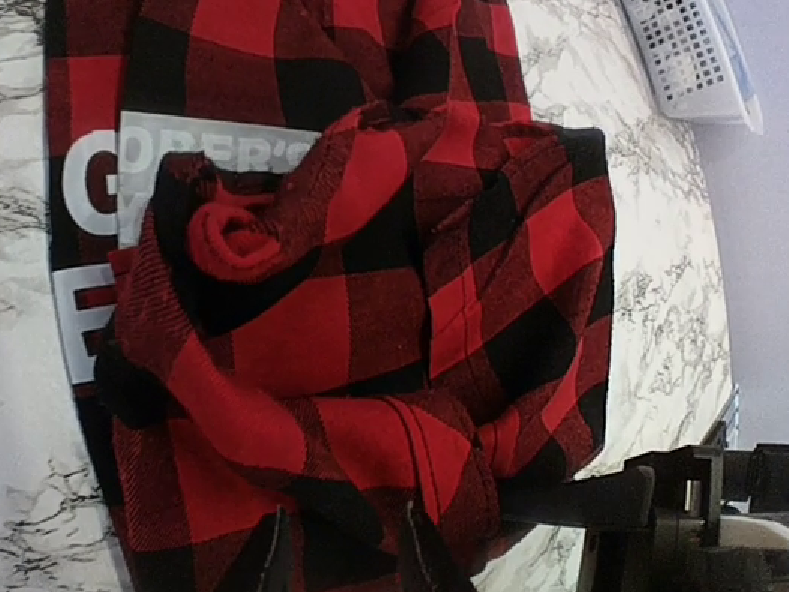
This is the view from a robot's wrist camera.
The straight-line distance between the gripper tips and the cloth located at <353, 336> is three inches.
